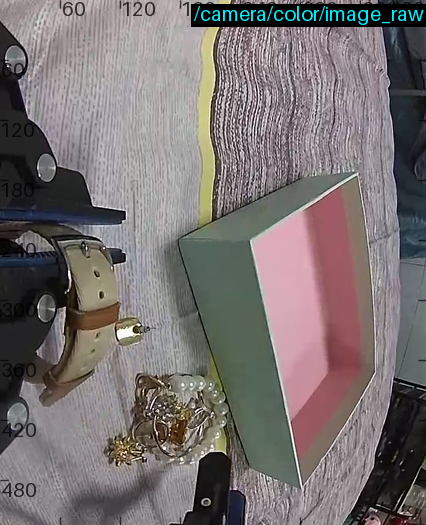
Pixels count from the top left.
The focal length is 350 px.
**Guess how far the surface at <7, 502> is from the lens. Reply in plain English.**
I'd estimate 111 millimeters.

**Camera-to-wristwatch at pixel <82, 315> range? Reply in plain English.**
84 millimeters or so.

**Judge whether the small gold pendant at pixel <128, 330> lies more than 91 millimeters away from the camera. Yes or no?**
yes

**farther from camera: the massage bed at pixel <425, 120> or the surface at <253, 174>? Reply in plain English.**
I think the massage bed at pixel <425, 120>.

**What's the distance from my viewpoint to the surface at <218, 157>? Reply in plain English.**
Somewhere near 201 millimeters.

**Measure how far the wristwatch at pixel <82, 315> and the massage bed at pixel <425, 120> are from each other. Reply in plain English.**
Close to 920 millimeters.

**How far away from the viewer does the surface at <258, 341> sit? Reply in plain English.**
Its depth is about 178 millimeters.

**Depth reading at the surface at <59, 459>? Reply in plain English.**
Maybe 137 millimeters.

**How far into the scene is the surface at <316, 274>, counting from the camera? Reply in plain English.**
The surface at <316, 274> sits about 298 millimeters away.

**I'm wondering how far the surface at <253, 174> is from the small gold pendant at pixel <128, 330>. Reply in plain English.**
Around 130 millimeters, point to point.

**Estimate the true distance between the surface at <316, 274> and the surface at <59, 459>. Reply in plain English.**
Best guess: 243 millimeters.

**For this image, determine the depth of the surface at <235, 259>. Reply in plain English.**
Looks like 164 millimeters.

